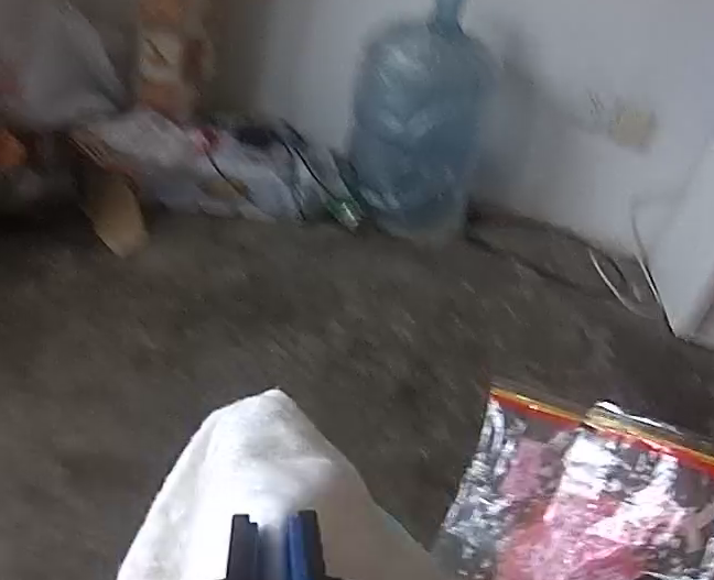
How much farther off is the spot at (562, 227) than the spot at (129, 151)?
0.38m
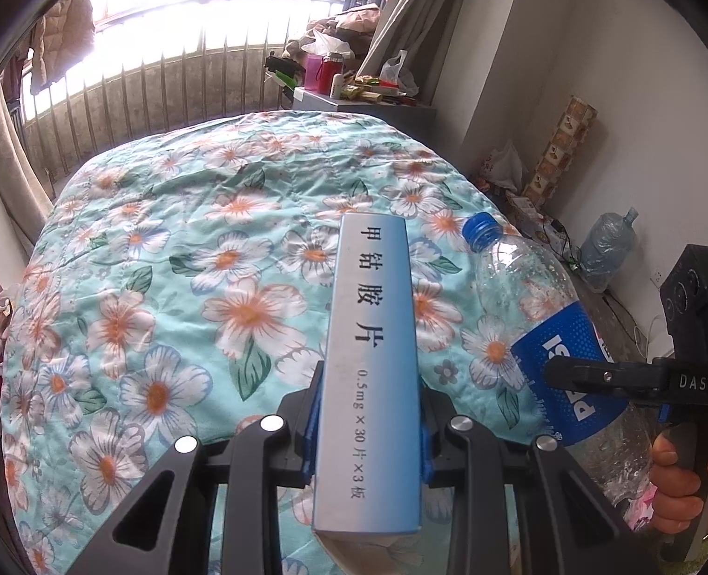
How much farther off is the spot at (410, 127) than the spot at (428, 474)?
1.03m
